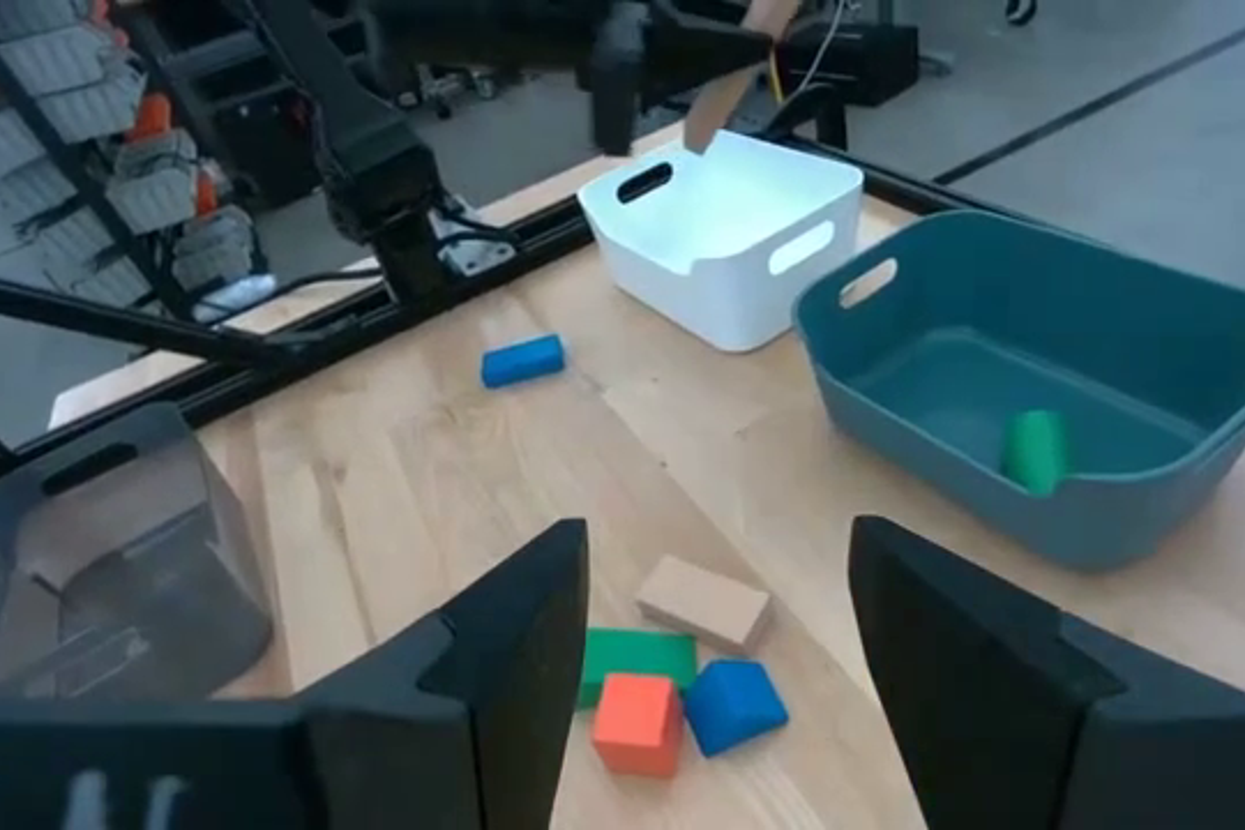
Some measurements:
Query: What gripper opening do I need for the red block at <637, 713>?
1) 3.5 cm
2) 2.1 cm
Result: 1)
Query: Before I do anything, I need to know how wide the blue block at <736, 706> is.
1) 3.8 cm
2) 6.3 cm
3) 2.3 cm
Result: 1)
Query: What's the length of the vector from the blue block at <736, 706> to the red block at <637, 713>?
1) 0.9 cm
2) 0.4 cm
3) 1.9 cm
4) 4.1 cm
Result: 4)
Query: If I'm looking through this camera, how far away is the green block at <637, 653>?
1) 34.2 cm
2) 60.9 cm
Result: 1)
